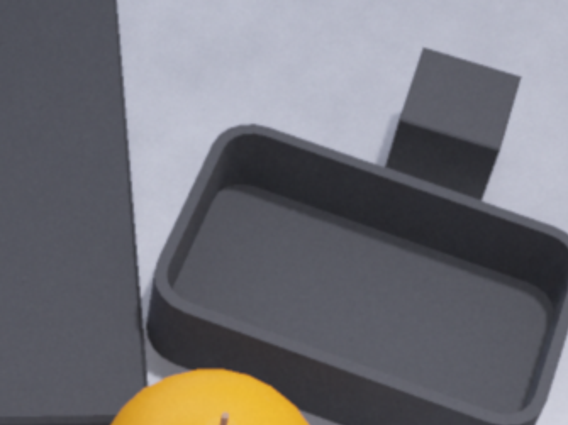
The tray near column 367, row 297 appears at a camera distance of thirty-one inches.
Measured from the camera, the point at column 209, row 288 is thirty-one inches away.
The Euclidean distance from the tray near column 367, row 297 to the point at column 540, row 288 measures three inches.
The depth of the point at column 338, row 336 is thirty-one inches.
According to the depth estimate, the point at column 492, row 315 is thirty-one inches from the camera.
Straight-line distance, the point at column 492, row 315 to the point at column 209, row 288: four inches.
